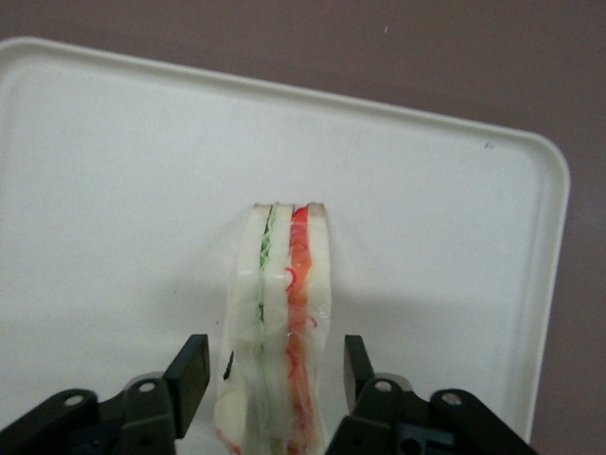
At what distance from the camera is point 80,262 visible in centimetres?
22.5

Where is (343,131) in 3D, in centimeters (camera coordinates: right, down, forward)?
(2.4, -6.6, 23.9)

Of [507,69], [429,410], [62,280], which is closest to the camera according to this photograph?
[429,410]

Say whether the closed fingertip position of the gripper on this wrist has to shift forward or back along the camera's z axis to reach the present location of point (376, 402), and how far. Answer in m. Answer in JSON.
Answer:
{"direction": "back", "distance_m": 0.058}

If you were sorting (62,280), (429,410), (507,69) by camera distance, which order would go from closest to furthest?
1. (429,410)
2. (62,280)
3. (507,69)

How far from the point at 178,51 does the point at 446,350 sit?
26.1cm

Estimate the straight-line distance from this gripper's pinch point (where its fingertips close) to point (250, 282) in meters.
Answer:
0.033

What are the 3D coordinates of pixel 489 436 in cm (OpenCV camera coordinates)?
(4.5, 5.0, 9.0)

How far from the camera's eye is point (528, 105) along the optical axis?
0.251m

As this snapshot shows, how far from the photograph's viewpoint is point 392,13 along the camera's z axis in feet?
0.792

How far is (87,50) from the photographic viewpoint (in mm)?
222

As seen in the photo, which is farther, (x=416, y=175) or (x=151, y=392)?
(x=416, y=175)

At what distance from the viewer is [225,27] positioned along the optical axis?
0.232m

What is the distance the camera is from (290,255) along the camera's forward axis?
0.181 m

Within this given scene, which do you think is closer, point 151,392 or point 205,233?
point 151,392

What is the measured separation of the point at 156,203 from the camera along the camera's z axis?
228mm

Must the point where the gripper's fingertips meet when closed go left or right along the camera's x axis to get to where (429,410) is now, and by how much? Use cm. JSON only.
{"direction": "right", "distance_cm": 4.8}

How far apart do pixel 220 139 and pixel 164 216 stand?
0.059m

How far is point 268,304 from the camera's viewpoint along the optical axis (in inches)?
6.71

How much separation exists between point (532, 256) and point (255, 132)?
0.206 m

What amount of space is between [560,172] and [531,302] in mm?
92

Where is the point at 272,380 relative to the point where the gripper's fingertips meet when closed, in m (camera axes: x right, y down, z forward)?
(-0.004, 0.017, 0.008)

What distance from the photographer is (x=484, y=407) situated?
0.335 feet

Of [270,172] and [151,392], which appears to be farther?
[270,172]

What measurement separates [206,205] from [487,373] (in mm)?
219

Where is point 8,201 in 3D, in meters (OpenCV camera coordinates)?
(-0.179, -0.019, 0.220)

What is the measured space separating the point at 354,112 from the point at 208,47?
0.101 m
